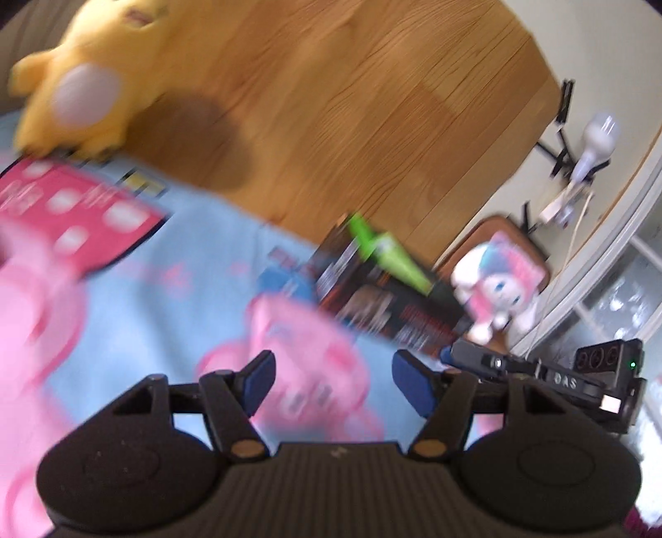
How far is the spot at pixel <517, 229> from me, looking through this camera, in inches? A rough figure will do. Write numbers in words.
Answer: Twenty-two inches
Report the depth value at the spot at pixel <466, 46>. Give it in inches. A rough figure will do. Write numbers in words.
Answer: Thirteen inches
When you look at this picture and think about how far things are from the camera, which would you say is nearer, the spot at pixel <559, 417> or the spot at pixel <540, 303>?
Answer: The spot at pixel <559, 417>
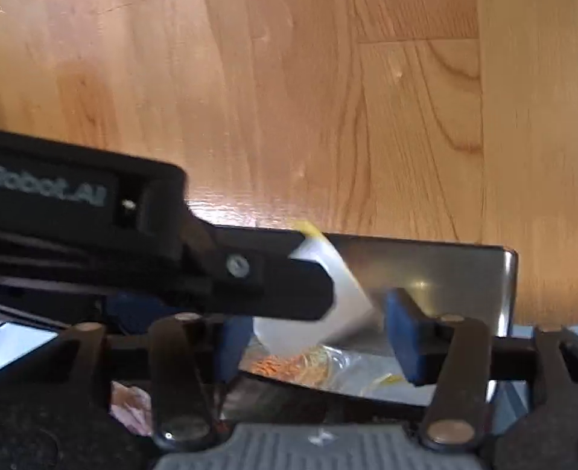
How far is the spot at pixel <429, 98> from me, looking through this camera, in inches? A rough figure will do. Write numbers in words.
Answer: Twelve inches
Report the depth value at the spot at pixel <536, 253>. Give it in inches. A rough figure will do. Write numbers in words.
Answer: Twelve inches
When you look at this picture and think about how far things are from the camera, which would you say is nearer, the spot at pixel <532, 3> or the spot at pixel <467, 110>?
Answer: The spot at pixel <532, 3>
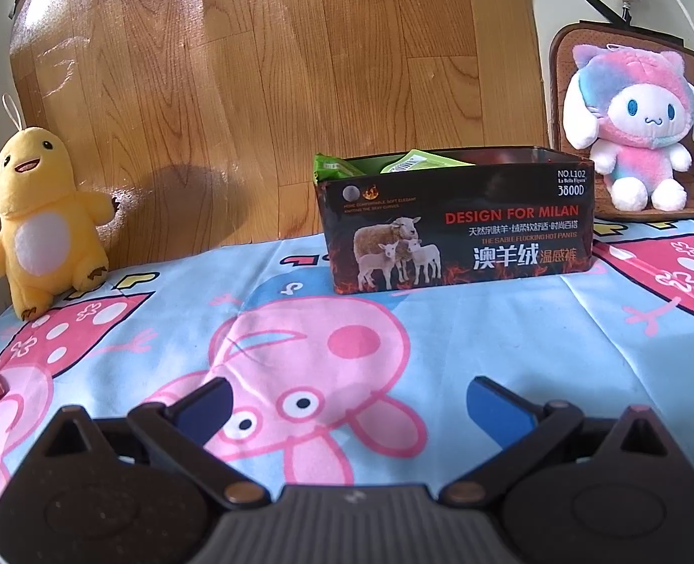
How far is the spot at pixel <289, 373> from me, looking through this camera, in inches? A rough figure will do. Write numbers in words.
Answer: Eight inches
Report the depth value at the spot at pixel <459, 383>. Give it in inches. A rough figure will do. Write numbers in words.
Answer: Seven inches
When you look at this picture and think about how far things are from the camera, which would you say is nearer, the spot at pixel <70, 296> or the spot at pixel <327, 396>?
Answer: The spot at pixel <327, 396>
